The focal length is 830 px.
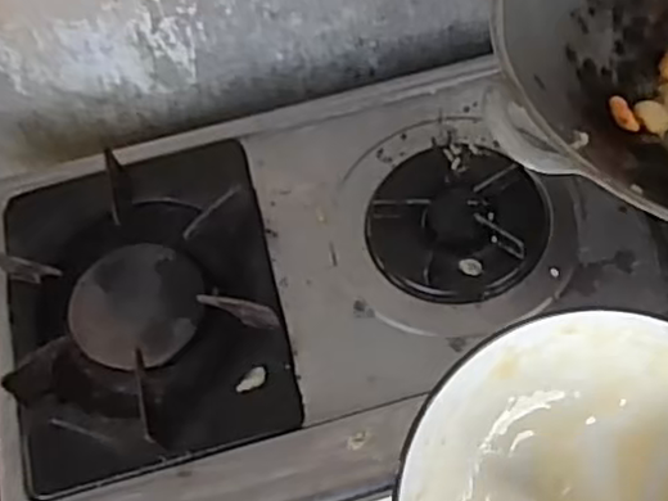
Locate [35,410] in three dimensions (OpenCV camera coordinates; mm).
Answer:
(-208, 117, 634)

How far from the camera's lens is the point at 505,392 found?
35.9 cm

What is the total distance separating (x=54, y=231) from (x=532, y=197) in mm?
373

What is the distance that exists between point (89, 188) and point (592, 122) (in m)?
0.40

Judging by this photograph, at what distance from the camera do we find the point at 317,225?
673 mm

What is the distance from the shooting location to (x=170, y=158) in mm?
731

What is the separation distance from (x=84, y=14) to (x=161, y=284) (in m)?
0.22

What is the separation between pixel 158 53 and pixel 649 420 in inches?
21.31

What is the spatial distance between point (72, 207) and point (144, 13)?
16.2 cm

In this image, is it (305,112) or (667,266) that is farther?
(305,112)

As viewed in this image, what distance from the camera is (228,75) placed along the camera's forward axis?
2.569 feet

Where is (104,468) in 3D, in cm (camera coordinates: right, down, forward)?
(-15.6, 15.3, 60.1)

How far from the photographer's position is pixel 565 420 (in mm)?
364

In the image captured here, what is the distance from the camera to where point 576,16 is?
0.61 metres

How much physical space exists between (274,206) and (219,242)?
5.5 centimetres

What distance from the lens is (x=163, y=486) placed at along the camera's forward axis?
59.8 cm

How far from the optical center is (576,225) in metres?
0.63

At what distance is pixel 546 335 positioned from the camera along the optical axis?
35.4cm

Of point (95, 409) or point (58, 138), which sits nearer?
point (95, 409)

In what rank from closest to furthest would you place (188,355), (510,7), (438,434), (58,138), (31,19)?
1. (438,434)
2. (510,7)
3. (188,355)
4. (31,19)
5. (58,138)

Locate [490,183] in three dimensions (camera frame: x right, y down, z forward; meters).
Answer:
(0.122, -0.052, 0.651)

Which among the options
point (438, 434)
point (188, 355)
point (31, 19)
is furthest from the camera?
point (31, 19)

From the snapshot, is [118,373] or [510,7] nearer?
[510,7]
